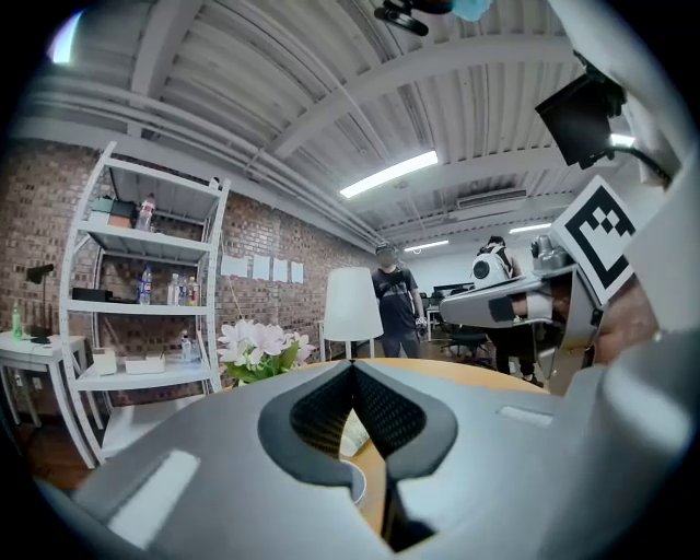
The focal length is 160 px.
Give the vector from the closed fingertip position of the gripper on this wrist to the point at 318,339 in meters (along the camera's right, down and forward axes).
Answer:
(-0.485, 0.883, 2.381)

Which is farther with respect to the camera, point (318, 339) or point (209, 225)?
point (318, 339)

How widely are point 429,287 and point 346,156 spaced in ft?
14.00

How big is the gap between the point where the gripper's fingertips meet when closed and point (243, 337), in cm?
25.3

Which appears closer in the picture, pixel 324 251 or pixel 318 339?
pixel 318 339

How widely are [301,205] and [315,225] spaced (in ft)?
1.40

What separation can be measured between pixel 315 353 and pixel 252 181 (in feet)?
8.59

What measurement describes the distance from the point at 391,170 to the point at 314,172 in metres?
1.26

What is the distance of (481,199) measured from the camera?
2.43 m

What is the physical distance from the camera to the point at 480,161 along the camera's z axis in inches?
66.93

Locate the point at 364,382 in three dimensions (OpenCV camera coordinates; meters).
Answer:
(0.009, 0.061, 0.089)

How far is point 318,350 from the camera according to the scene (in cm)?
246.1

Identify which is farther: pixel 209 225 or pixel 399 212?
pixel 399 212

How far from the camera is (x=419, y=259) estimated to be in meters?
4.96

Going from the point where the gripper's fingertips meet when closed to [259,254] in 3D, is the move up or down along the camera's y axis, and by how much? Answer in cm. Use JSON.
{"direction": "up", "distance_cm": 36.7}

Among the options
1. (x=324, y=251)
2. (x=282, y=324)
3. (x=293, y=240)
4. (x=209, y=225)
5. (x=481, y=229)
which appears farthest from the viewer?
(x=481, y=229)

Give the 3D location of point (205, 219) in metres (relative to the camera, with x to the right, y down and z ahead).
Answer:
(-1.401, -0.595, 1.251)

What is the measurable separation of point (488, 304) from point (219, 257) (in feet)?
6.46

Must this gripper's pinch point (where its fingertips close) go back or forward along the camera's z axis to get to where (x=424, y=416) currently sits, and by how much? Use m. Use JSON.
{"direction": "back", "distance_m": 0.059}

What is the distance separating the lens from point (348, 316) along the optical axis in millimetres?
361

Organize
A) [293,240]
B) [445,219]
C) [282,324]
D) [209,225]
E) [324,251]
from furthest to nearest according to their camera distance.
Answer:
[445,219], [324,251], [293,240], [282,324], [209,225]

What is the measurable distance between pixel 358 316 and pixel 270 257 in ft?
6.32

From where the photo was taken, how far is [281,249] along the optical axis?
2108 mm

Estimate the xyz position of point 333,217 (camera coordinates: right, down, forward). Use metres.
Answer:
(-0.283, -1.115, 2.792)

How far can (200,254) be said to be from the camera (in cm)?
100.9

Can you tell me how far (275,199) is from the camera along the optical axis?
2.08 meters

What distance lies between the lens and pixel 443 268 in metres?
4.59
